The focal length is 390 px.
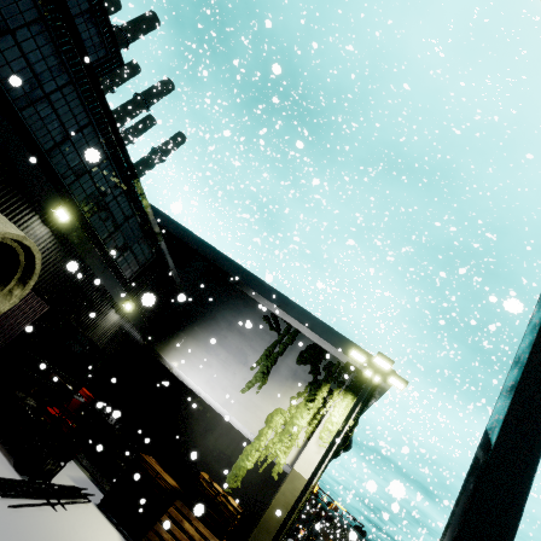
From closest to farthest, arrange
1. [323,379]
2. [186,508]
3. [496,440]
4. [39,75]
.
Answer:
[496,440] < [39,75] < [186,508] < [323,379]

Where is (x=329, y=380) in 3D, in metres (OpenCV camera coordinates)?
(2.66, 4.97, 18.19)

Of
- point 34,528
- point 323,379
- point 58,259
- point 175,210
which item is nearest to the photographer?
point 175,210

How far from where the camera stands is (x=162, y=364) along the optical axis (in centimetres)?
2275

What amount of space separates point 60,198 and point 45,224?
2.64ft

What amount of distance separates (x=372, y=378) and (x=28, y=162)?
1384 centimetres

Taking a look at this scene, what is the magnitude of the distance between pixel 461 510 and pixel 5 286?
441 centimetres

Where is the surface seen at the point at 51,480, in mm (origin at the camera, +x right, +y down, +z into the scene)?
(-6412, 6046, 11852)

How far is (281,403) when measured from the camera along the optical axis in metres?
17.8

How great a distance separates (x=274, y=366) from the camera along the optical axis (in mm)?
18632

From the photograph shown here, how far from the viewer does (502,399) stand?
194 cm

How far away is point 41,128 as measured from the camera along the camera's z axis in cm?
885

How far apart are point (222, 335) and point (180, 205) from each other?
1446cm

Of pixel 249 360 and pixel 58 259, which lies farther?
pixel 249 360

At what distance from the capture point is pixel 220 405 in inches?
700

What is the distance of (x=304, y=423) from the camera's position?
56.7 ft

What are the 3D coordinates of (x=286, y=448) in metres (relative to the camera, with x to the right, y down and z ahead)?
(0.66, 7.37, 16.89)

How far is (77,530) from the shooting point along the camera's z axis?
1096cm

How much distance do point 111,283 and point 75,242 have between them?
285 centimetres

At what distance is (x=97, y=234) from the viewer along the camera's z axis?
1210 cm

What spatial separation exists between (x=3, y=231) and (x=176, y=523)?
1313 cm

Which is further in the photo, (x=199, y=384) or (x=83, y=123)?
(x=199, y=384)
